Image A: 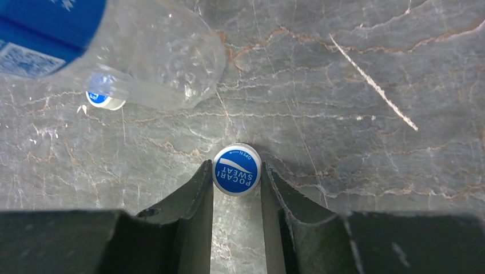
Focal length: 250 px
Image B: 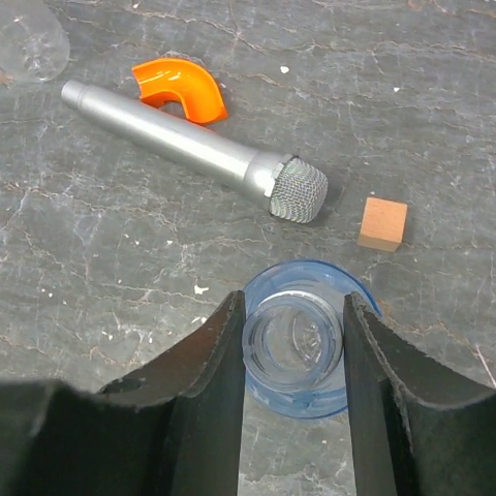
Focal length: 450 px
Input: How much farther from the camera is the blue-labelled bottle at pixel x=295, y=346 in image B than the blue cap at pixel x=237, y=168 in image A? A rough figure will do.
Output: 27 mm
